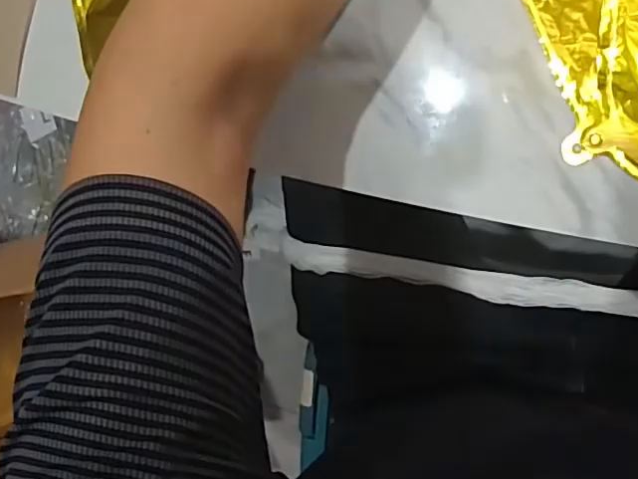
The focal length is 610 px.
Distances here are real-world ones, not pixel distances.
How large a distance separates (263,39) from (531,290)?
345 millimetres

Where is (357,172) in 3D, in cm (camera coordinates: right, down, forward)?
(2.0, -3.5, 32.4)

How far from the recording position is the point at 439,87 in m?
0.302

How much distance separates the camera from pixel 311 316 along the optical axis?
560 mm

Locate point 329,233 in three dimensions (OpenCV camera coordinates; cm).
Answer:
(0.9, -0.5, 54.1)

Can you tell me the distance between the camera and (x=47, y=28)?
0.382m

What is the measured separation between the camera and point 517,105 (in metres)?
0.290

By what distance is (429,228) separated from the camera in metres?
0.594

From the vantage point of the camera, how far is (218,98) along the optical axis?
21.5 cm

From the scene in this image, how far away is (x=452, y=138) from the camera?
0.996 ft

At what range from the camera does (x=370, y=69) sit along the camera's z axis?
31.3 cm

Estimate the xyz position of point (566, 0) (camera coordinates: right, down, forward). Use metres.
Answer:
(0.122, -0.119, 0.272)

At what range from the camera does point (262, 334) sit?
1073mm
